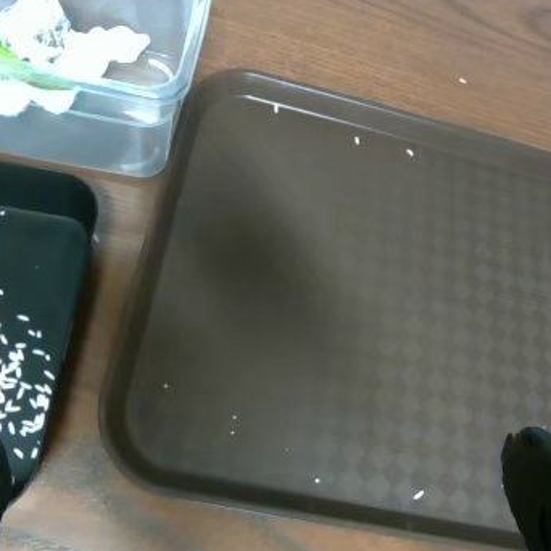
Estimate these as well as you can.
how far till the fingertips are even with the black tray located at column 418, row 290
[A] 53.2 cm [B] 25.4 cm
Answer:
B
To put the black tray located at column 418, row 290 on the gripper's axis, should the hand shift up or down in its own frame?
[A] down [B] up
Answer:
A
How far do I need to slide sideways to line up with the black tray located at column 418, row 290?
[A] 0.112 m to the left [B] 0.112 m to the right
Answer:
B
